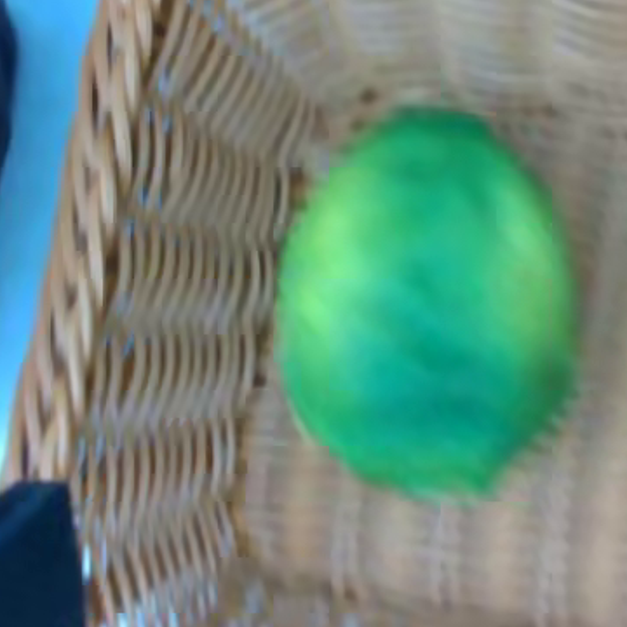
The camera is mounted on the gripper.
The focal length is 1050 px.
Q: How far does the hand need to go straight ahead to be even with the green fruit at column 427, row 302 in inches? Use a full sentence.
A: In the gripper's forward direction, the gap from the tips to the green fruit at column 427, row 302 measures 3 inches.
